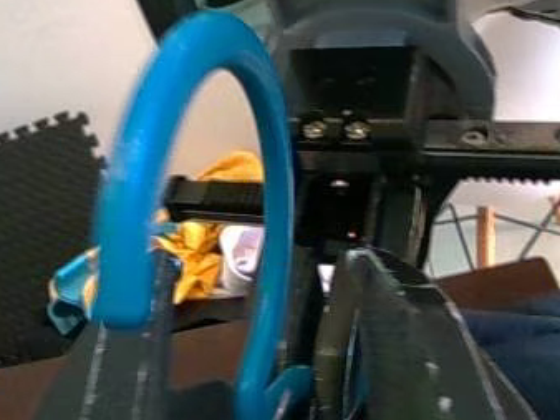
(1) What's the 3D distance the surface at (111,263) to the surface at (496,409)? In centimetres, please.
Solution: 4.5cm
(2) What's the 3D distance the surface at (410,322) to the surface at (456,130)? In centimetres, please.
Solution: 9.5cm
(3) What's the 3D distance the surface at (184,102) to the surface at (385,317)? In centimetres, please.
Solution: 4.0cm
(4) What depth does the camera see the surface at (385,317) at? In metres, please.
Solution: 0.093m
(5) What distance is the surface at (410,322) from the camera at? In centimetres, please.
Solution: 8.6cm
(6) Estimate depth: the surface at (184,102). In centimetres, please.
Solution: 8.0cm
